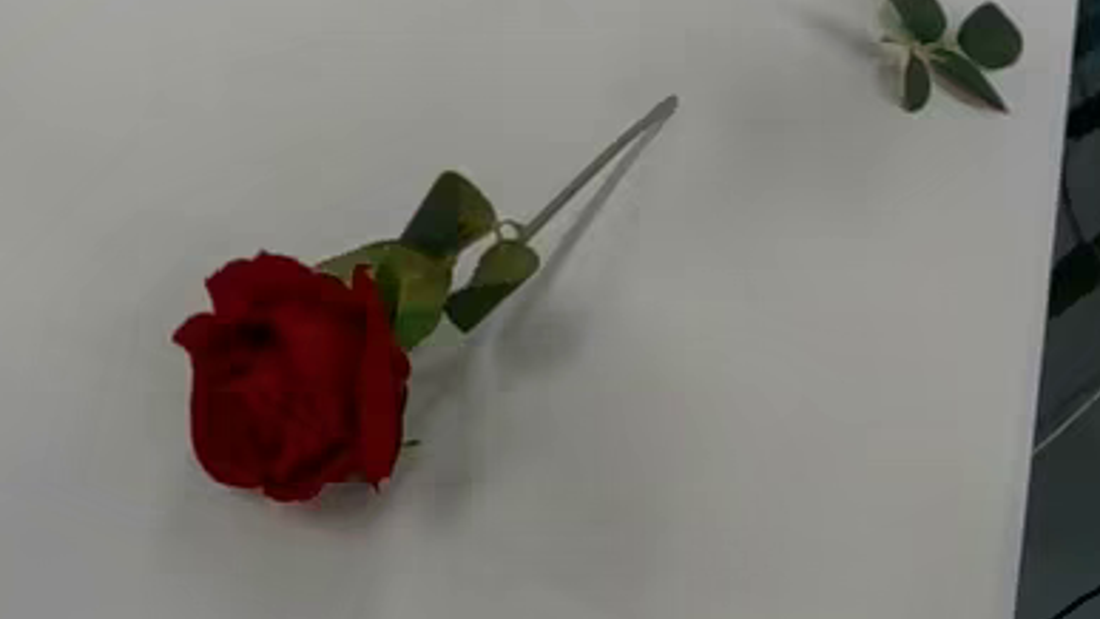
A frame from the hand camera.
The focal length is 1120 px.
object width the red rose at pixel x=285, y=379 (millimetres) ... 69
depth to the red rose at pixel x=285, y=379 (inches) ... 13
